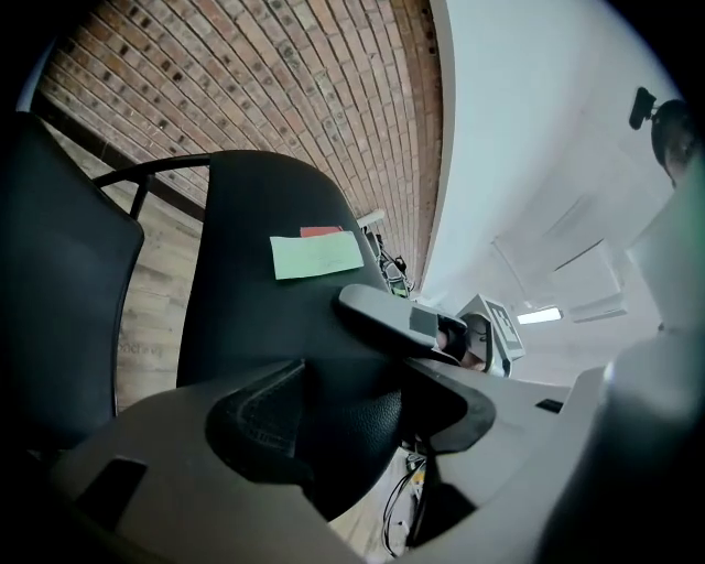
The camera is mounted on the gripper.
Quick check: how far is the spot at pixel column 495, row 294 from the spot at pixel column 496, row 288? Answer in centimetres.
18.6
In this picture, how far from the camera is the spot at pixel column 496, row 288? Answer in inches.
107.0
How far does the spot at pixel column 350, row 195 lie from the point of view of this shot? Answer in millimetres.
981
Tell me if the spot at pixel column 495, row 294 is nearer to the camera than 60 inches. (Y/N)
N
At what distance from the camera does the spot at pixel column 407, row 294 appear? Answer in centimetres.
131.4
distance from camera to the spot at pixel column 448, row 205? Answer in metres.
1.142
